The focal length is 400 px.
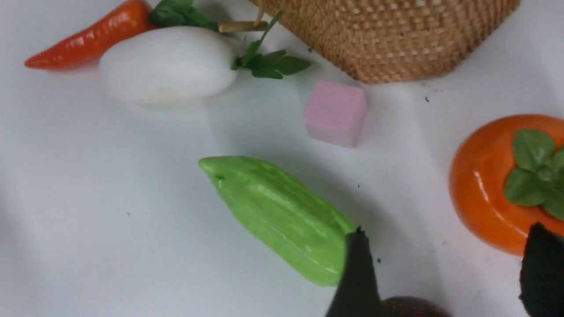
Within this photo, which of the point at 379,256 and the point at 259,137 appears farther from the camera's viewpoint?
the point at 259,137

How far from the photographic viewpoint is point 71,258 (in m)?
0.322

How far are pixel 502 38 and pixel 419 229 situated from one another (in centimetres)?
15.7

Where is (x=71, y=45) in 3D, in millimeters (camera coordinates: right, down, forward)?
(-191, -105, 351)

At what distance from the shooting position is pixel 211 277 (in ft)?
0.952

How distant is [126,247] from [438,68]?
0.883ft

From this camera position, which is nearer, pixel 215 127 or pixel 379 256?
pixel 379 256

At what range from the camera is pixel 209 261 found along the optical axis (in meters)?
0.294

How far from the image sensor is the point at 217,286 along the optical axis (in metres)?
0.287

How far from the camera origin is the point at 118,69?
313 mm

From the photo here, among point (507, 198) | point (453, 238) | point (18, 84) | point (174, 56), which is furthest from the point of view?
point (18, 84)

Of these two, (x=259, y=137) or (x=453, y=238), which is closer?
(x=453, y=238)

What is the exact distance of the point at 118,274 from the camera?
30.8cm

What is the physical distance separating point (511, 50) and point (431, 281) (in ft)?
0.578

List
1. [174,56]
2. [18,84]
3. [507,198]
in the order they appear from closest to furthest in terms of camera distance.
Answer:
[507,198]
[174,56]
[18,84]

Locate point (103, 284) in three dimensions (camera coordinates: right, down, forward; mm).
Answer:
(-143, 91, 308)

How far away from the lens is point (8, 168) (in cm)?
36.9

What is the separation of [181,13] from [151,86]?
0.074 meters

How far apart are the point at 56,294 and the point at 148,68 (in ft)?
0.627

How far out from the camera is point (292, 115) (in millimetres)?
310

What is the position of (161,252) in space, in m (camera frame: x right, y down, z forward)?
(-0.098, 0.066, 0.305)

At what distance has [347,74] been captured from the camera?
31.0 cm
